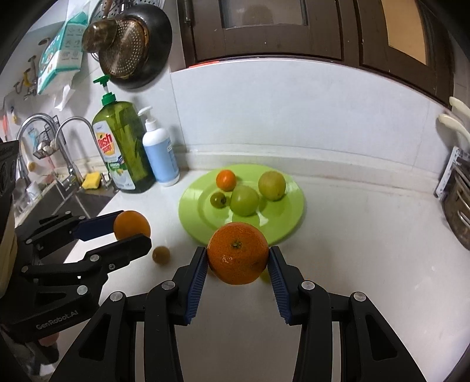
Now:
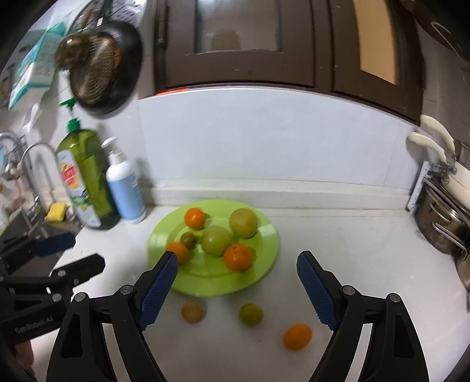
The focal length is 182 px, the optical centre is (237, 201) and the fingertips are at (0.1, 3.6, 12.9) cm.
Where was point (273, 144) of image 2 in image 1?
[304, 113]
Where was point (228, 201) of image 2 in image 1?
[259, 166]
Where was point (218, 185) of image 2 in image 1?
[250, 151]
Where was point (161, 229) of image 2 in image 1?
[193, 189]
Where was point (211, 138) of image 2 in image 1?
[243, 106]
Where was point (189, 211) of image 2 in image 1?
[221, 173]
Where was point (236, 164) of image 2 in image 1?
[267, 131]
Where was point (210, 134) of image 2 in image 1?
[241, 102]
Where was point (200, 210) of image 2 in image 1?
[231, 172]
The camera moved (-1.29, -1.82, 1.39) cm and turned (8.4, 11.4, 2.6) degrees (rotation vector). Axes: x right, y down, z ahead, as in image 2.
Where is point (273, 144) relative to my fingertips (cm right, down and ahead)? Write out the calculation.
Match in image 1: (304, 113)
Lens distortion: too large to triangulate
Estimated depth ~ 33.4 cm
Right of the camera ~ 7.0 cm
Down from the camera ~ -11.2 cm
Offset = (right, down, depth) - fingertips = (7.0, -11.2, 33.4) - (0.1, 3.6, 12.9) = (6.9, -14.8, 20.5) cm
Between the fingers? no
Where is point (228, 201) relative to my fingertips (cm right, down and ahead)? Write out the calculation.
Match in image 1: (259, 166)
Lens distortion: small
Without the rotation = (259, 166) rotated by (-8.4, -11.4, -2.6) degrees = (222, 193)
Parallax in y = 193 - 201 = -8 px, too small to triangulate
Estimated depth ~ 38.2 cm
Right of the camera = (x - centre x) * depth / focal length = (228 - 237) * 38.2 / 182 = -1.9 cm
Down from the camera = (y - centre y) * depth / focal length = (201 - 201) * 38.2 / 182 = 0.0 cm
Offset = (right, down, depth) - fingertips = (-1.9, 0.0, 38.2) - (0.1, 3.6, 12.9) = (-2.0, -3.6, 25.3) cm
Between the fingers? no
